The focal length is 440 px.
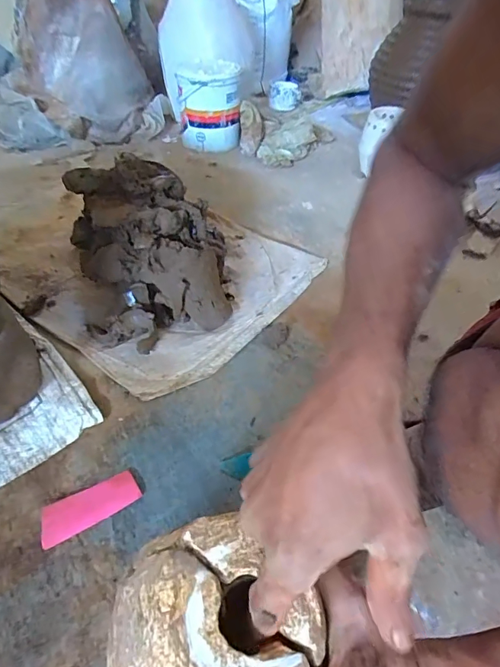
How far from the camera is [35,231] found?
3.017ft

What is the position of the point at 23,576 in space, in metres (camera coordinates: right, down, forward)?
(-0.234, 0.251, 0.454)

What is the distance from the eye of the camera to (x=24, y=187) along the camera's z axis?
3.481 ft

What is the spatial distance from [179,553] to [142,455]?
0.323 meters

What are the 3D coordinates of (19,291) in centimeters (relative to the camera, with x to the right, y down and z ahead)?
(-40.6, -7.5, 77.3)

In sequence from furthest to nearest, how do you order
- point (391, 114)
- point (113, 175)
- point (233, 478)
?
point (391, 114) > point (113, 175) > point (233, 478)

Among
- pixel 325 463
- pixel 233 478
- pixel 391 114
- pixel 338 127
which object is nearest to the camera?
pixel 325 463

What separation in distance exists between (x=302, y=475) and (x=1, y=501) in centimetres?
44.0

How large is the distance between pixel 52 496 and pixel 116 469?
0.075 metres

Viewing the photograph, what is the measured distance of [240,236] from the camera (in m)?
0.916

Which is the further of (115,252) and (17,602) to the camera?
(115,252)

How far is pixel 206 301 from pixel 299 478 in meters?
0.487

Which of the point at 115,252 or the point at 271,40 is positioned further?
the point at 271,40

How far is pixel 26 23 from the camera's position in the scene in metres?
1.269

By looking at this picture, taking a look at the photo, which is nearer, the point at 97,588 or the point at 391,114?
the point at 97,588

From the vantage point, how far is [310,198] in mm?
1051

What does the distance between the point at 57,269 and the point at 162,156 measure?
0.556 metres

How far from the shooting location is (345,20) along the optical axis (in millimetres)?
1419

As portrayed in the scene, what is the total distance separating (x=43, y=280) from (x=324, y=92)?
1.246 metres

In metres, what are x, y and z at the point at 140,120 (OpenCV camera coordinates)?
(-0.324, -0.629, 1.301)

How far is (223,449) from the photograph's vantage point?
571mm

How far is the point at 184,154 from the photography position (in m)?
1.214

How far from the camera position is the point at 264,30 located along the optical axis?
1426 millimetres
